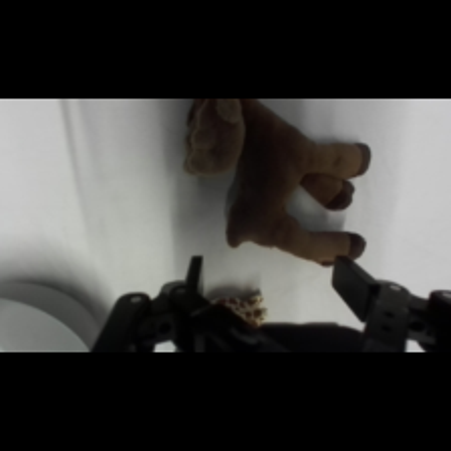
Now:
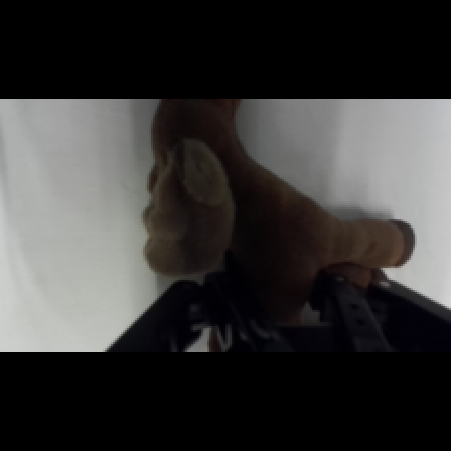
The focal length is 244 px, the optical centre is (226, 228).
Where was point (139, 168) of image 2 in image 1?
[176, 114]
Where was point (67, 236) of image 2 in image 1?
[130, 166]
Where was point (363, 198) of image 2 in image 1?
[337, 128]
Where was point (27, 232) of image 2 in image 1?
[104, 164]
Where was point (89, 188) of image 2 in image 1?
[143, 130]
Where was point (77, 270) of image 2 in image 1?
[138, 190]
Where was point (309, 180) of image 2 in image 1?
[296, 116]
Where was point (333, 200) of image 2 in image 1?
[314, 131]
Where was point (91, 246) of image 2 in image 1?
[147, 172]
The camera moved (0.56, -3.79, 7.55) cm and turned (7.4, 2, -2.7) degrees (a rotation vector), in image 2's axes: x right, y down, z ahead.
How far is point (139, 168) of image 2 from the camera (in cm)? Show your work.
Same point in image 1: (176, 114)
Lens distortion: small
With the camera's turn undone = (176, 114) rotated by (-7.4, -2, 2.7) degrees = (174, 147)
Disparity in x = 174 - 139 = 35 px
Pixels from centre = 174 - 226 = -52 px
Depth = (focal length * move right - pixels from centre * move ahead) / disparity = (244 * 0.56 - (-52) * 7.55) / 35 = (136.64 - (-392.6)) / 35 = 529.24 / 35 = 15.1 cm
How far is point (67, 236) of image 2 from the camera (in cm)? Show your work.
Same point in image 1: (130, 166)
Lens distortion: small
With the camera's turn undone = (130, 166) rotated by (-7.4, -2, 2.7) degrees = (125, 193)
Disparity in x = 125 - 67 = 58 px
Pixels from centre = 125 - 226 = -101 px
Depth = (focal length * move right - pixels from centre * move ahead) / disparity = (244 * 0.56 - (-101) * 7.55) / 58 = (136.64 - (-762.55)) / 58 = 899.19 / 58 = 15.5 cm
